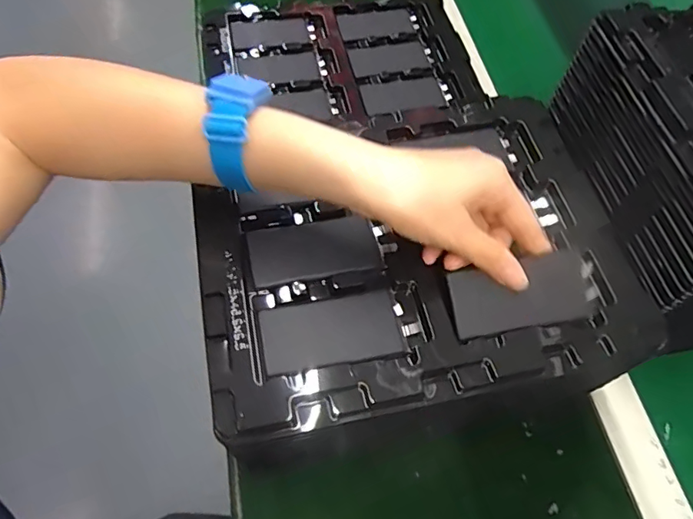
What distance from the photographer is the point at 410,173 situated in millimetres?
277

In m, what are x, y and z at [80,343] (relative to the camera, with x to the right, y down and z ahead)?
(-0.287, 0.091, 0.555)

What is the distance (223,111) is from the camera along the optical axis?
0.272m

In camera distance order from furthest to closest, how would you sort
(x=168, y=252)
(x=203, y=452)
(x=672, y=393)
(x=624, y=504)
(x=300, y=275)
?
(x=203, y=452), (x=168, y=252), (x=672, y=393), (x=624, y=504), (x=300, y=275)

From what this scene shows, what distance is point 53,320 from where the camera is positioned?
1.745 feet

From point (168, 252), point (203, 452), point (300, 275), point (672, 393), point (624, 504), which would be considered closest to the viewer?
point (300, 275)

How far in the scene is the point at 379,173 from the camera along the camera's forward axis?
0.274 meters

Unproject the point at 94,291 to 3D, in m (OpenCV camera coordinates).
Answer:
(-0.260, 0.033, 0.530)

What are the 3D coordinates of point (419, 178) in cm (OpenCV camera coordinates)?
(4.0, -4.4, 27.7)

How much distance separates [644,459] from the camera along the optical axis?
1.339 feet

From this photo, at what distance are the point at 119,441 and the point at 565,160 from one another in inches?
21.72

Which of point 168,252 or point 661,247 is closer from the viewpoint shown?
point 661,247

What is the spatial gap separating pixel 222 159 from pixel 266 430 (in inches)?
5.95

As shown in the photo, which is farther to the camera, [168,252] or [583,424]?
[168,252]

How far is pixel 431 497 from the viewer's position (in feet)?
1.272

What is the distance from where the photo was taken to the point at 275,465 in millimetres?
388

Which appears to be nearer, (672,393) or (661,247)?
(661,247)

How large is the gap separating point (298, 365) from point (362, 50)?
15.90 inches

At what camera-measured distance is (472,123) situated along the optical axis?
0.397 meters

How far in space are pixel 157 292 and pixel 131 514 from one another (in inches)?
10.22

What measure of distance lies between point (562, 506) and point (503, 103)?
1.028 ft

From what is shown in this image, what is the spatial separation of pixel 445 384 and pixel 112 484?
460 millimetres

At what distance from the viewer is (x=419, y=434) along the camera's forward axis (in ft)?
1.317
